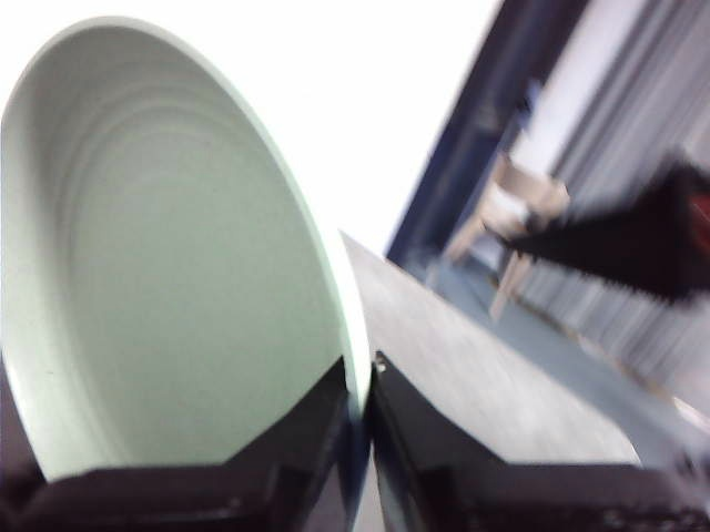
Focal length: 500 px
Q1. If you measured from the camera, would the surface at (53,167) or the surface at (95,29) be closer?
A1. The surface at (95,29)

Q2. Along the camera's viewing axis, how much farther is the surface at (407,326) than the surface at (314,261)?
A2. 646 mm

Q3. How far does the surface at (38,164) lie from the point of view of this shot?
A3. 189 mm

